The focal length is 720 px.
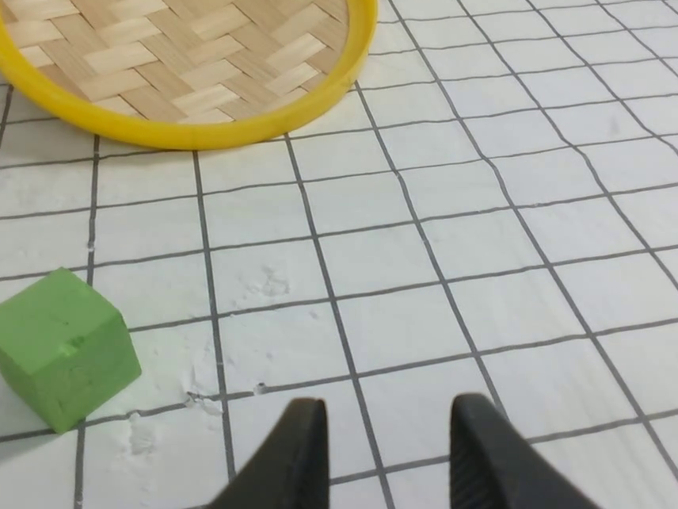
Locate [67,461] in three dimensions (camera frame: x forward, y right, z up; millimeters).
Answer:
(239, -89, -68)

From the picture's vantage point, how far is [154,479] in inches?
9.22

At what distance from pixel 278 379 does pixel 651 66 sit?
12.46 inches

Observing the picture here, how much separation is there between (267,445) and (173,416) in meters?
0.164

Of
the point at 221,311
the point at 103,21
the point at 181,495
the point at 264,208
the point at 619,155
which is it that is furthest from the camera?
the point at 103,21

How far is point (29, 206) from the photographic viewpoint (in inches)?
13.22

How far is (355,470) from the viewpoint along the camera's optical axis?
0.775 feet

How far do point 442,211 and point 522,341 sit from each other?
82 millimetres

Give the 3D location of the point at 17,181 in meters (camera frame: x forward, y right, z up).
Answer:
(0.350, -0.154, 0.035)

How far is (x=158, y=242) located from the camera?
31.8 cm

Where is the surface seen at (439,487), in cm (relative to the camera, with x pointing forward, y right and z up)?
(23.2, 3.3, -7.5)

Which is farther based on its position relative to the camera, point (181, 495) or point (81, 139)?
point (81, 139)

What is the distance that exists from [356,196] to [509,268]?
8.2 cm

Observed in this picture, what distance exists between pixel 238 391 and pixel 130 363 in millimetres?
39

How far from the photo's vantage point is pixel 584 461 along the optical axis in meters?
0.238

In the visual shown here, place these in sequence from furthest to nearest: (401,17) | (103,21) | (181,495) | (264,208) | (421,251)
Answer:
(401,17) > (103,21) > (264,208) > (421,251) > (181,495)

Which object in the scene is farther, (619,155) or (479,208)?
(619,155)

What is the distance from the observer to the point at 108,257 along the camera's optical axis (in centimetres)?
31.1

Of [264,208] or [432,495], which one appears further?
[264,208]

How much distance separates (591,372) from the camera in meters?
0.266

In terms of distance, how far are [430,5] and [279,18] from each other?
120mm

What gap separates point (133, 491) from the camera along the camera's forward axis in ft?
0.759

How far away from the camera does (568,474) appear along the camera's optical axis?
0.771ft
